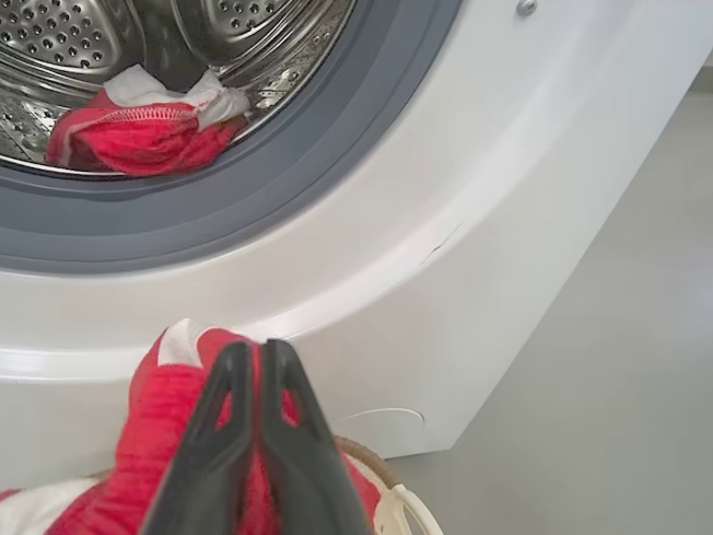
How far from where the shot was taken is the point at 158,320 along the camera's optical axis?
1.041ft

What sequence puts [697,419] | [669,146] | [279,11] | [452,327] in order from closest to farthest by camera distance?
[452,327]
[279,11]
[697,419]
[669,146]

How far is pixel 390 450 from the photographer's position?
1.696 ft

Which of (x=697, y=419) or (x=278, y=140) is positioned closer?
(x=278, y=140)

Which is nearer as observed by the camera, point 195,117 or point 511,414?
point 195,117

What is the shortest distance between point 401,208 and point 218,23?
0.346m

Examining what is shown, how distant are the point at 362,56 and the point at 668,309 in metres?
0.679

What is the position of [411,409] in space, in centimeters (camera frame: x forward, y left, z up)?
(46.2, -4.5, -12.0)

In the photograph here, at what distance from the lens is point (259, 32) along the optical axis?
1.752 feet

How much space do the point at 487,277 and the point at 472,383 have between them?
0.457 feet

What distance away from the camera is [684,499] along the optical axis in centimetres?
57.6

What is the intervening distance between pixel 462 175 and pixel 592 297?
53.1 centimetres

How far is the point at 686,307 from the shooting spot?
0.775 metres

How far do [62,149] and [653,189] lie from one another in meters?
0.950

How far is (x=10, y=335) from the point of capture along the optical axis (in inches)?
11.32

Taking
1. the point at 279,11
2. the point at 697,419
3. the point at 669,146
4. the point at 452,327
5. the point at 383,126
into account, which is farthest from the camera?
the point at 669,146

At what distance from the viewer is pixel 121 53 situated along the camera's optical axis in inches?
20.41

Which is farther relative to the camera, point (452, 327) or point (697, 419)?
point (697, 419)

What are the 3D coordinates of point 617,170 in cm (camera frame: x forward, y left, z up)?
(31.1, -14.1, 5.3)

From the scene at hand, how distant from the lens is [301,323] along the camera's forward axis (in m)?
0.337

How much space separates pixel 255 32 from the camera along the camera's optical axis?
53.4 cm

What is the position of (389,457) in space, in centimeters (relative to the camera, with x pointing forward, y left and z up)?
(53.9, -3.2, -18.8)

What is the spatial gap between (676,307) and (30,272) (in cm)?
78.6
